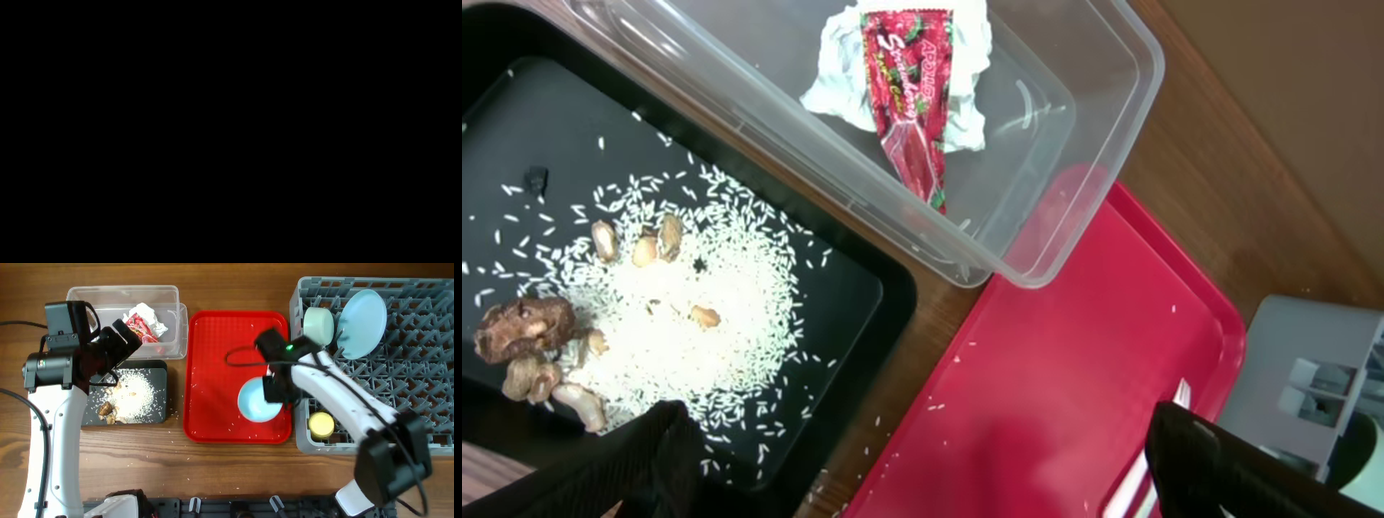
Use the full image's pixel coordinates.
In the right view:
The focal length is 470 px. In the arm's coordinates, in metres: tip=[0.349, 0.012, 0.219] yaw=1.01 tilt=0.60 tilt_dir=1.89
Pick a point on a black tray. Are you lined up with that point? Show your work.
Black tray: at (853, 289)
Going straight down, the gripper lands at: (782, 308)
Offset right in the picture ≈ 0.047 m
Offset up in the picture ≈ 0.012 m
Picture right, in the arm's axes = (cos(yaw), sin(yaw)) = (cos(1.01), sin(1.01)) = (0.532, 0.847)
Picture up, in the arm's axes = (-sin(yaw), cos(yaw)) = (-0.847, 0.532)
Move = offset right * picture right + offset up * picture up = 0.047 * (0.532, 0.847) + 0.012 * (-0.847, 0.532) = (0.015, 0.046) m
New position = tip + move = (0.349, 0.012) + (0.015, 0.046) = (0.364, 0.058) m
Length of the move = sqrt(0.015^2 + 0.046^2) = 0.048 m
Lined up (within 0.02 m)? 0.048 >= 0.02, so no
